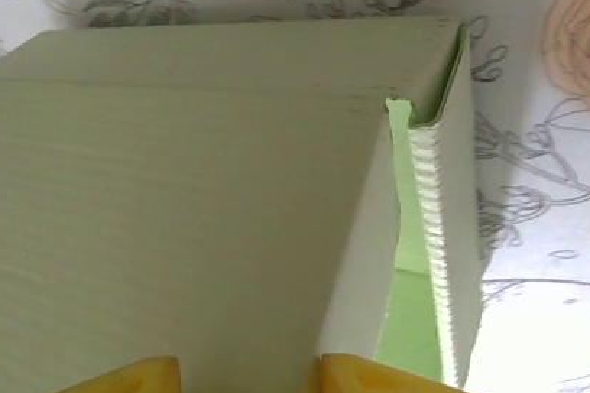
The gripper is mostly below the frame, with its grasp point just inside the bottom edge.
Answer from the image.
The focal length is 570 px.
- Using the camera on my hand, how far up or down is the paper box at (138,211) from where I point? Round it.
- Up: 0.01 meters
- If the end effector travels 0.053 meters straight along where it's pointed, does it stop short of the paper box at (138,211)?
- No
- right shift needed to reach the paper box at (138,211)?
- No
